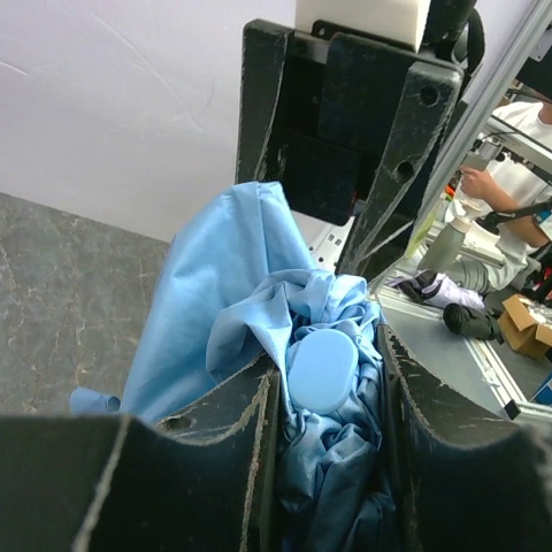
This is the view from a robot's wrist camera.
<question>Estimate how far the round blue tip cap at 323,368 lies from the cloth at 251,292 in the physical scene.</question>
<answer>4.5 centimetres</answer>
<question>In terms of distance to the camera, which is greater: the cloth at 251,292 or the round blue tip cap at 323,368?</question>
<answer>the cloth</answer>
<question>Could a parallel gripper set to 3 centimetres close around the round blue tip cap at 323,368? Yes or no?</question>
<answer>yes</answer>
